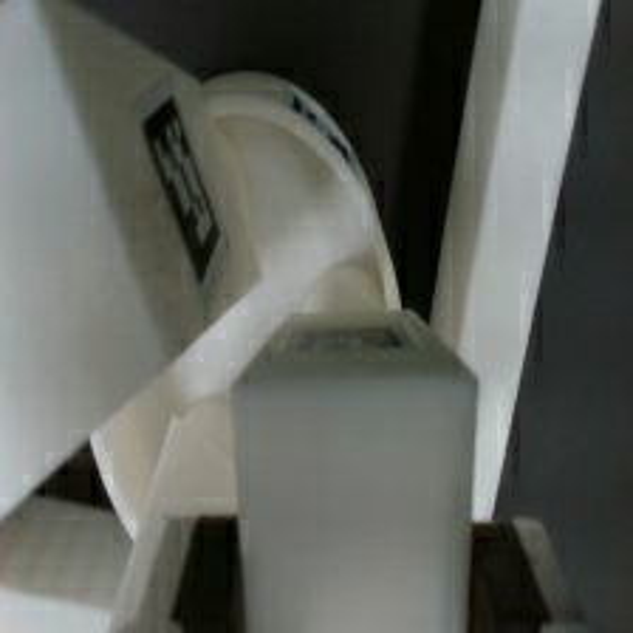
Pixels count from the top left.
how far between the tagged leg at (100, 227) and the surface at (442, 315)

About 0.110 m

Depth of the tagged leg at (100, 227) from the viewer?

About 0.060 m

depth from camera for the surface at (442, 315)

About 0.146 m

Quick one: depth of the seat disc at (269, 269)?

About 0.124 m

